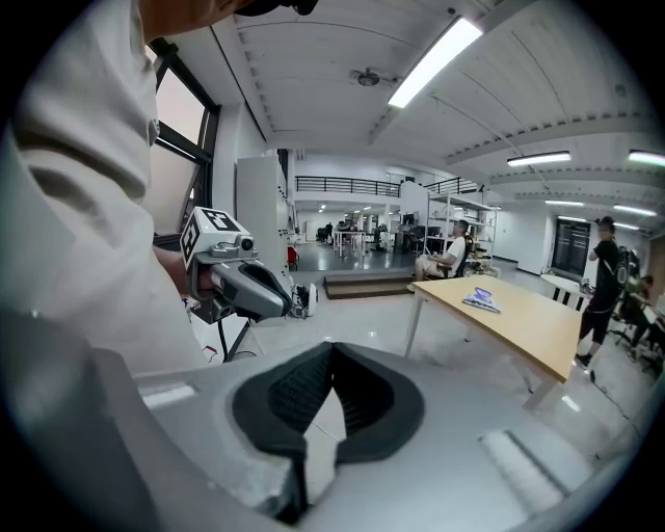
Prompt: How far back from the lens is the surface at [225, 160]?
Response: 1.274m

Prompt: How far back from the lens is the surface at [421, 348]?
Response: 1.403m

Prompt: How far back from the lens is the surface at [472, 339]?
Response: 1.376m

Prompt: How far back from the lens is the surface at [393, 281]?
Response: 3.113m

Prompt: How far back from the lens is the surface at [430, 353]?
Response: 1.313m

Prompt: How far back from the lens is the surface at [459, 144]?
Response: 2.128m

